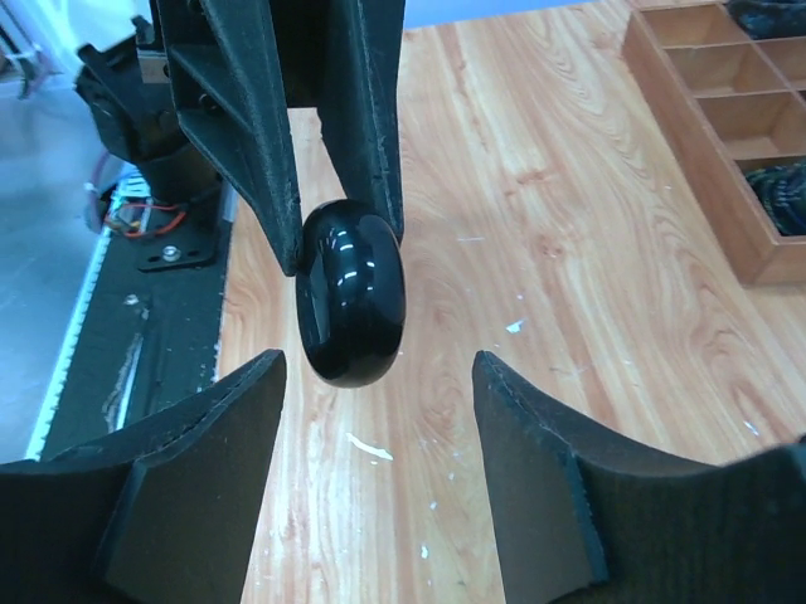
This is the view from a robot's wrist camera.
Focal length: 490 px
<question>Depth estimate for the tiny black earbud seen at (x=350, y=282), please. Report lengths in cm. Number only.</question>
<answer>11.0</answer>
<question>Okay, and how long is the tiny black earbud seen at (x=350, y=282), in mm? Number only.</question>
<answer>47</answer>
